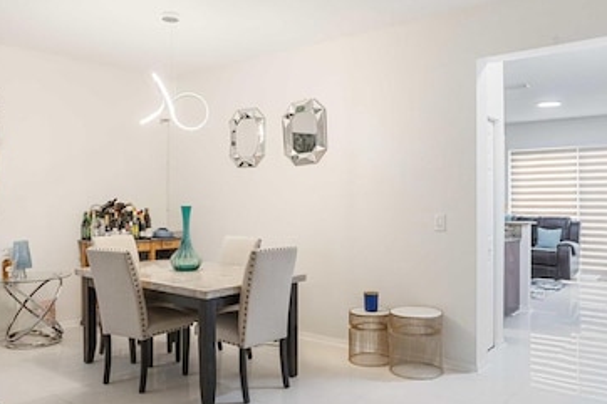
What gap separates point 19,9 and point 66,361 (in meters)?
2.69

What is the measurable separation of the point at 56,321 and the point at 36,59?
99.4 inches

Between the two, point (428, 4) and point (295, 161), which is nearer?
point (428, 4)

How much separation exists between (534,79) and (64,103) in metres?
5.11

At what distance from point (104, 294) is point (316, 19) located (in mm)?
2573

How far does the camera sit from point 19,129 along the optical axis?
5.10 m

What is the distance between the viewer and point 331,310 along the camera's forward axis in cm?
476

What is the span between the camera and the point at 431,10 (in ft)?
13.3

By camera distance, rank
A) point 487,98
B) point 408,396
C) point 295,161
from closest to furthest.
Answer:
point 408,396, point 487,98, point 295,161

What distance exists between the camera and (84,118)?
5.59 metres

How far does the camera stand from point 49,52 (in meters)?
5.25

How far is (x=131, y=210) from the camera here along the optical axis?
227 inches

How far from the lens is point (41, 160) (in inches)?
207

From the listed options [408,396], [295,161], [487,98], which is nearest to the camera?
[408,396]

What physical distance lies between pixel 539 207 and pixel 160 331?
25.4ft

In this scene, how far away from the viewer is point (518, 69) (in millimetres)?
5720

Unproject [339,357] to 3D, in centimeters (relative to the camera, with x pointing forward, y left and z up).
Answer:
(431, -29, -126)

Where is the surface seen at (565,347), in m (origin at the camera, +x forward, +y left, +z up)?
(4.55, -2.27, -1.26)

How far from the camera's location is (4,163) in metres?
5.00

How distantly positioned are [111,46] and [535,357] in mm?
4578

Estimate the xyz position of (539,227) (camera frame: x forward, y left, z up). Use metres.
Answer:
(8.77, -3.89, -0.42)

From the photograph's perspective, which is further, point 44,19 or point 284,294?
point 44,19

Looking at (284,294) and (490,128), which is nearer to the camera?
(284,294)
